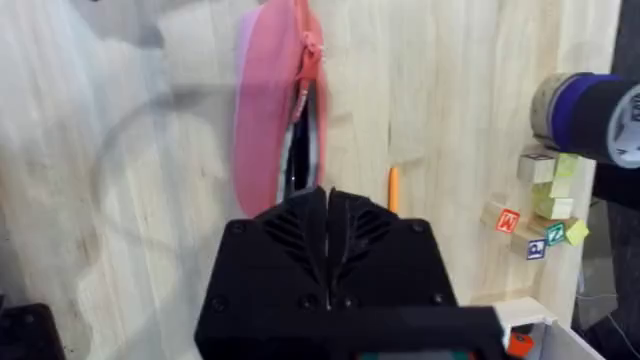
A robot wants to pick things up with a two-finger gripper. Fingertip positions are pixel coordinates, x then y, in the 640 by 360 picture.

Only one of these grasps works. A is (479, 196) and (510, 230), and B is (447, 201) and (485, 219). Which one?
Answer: A

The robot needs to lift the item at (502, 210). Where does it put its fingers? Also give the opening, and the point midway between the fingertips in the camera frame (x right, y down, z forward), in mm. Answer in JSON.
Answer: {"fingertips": [[486, 235], [504, 192]], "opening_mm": 62, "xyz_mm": [224, 52, 482]}

